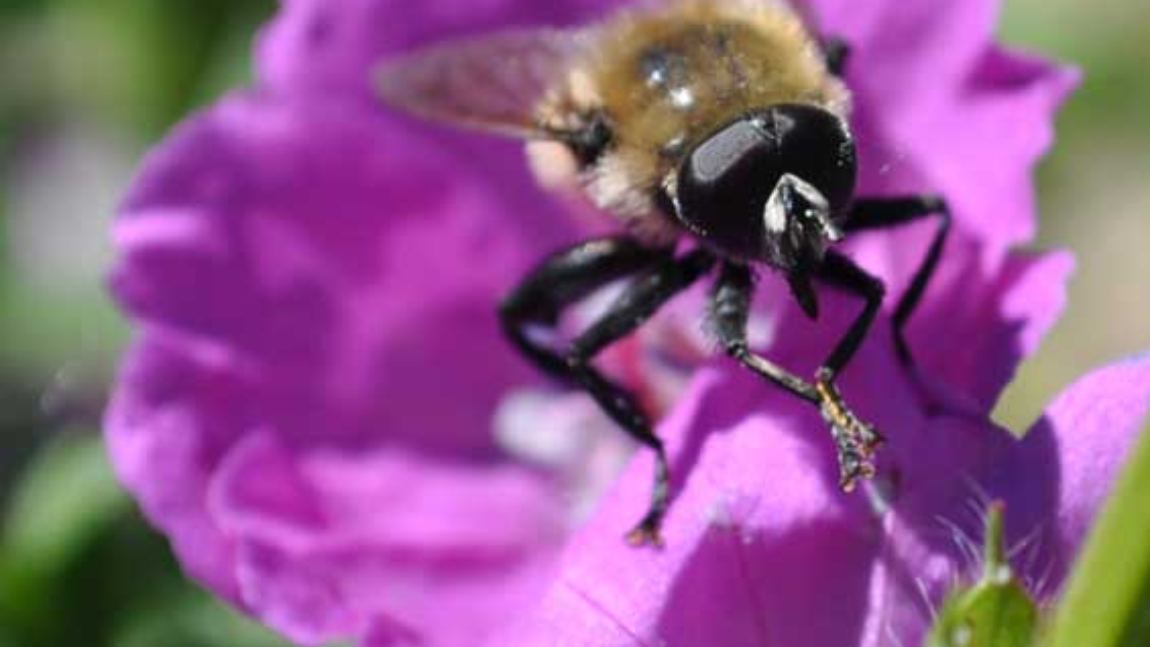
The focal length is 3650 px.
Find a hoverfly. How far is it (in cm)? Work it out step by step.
Location: (688, 173)
Opposite edges: (579, 33), (878, 442)
Size in pixels = sqrt((878 - 579)^2 + (442 - 33)^2) = 507 px
Physical size ≈ 1.2 cm
Distance from the camera = focal length * physical size / size in pixels = 3650 * 1.2 / 507 = 8.6 cm
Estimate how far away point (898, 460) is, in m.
0.078
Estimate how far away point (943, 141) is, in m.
0.088
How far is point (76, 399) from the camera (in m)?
0.115
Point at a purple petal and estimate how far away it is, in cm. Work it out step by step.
Location: (326, 373)
Opposite edges: (241, 96), (424, 641)
Size in pixels = sqrt((424 - 241)^2 + (641 - 96)^2) = 575 px
Physical size ≈ 1.5 cm
Distance from the camera = focal length * physical size / size in pixels = 3650 * 1.5 / 575 = 9.5 cm
